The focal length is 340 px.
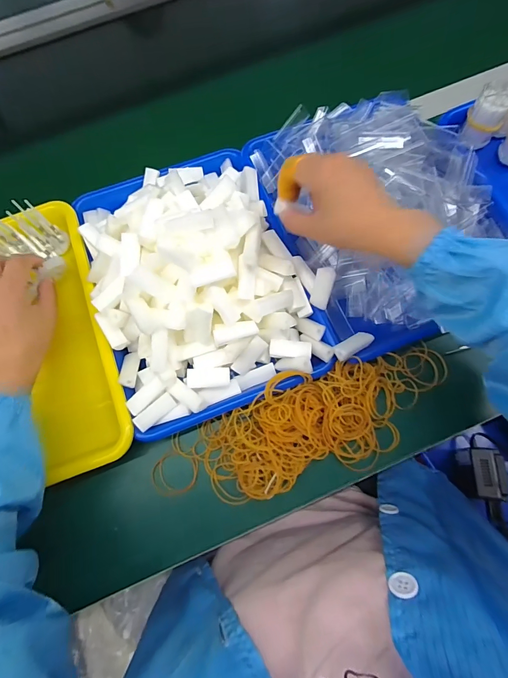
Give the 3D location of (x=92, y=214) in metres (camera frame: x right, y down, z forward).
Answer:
(-0.213, -0.163, 0.448)

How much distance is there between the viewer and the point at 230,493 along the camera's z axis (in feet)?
1.21

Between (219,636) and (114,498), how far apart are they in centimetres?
19.2

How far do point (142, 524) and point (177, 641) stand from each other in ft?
0.43

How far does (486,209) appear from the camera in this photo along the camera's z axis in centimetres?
40.4

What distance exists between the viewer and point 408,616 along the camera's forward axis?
228 millimetres

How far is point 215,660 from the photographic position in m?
0.23

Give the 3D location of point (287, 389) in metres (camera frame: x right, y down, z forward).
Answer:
(0.037, 0.055, 0.375)

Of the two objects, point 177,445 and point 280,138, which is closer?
point 177,445

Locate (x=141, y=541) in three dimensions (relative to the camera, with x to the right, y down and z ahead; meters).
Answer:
(-0.124, 0.223, 0.374)

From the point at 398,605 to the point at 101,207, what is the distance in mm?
525

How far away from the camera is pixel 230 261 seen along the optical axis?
1.148 ft

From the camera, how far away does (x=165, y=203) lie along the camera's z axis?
36.7 centimetres

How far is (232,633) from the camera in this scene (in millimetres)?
247

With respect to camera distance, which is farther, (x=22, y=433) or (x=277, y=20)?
(x=277, y=20)

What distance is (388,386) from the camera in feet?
1.29

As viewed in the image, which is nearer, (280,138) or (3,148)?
(280,138)

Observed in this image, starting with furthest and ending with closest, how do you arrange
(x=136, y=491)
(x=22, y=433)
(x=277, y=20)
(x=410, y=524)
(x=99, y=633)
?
(x=277, y=20) > (x=99, y=633) > (x=136, y=491) > (x=410, y=524) > (x=22, y=433)

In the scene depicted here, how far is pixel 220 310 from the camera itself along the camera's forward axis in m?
0.35

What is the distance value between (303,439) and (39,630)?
0.867 ft

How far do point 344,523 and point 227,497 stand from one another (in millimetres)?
149

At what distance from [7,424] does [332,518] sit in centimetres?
37.4

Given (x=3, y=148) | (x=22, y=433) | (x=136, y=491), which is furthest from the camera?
(x=3, y=148)
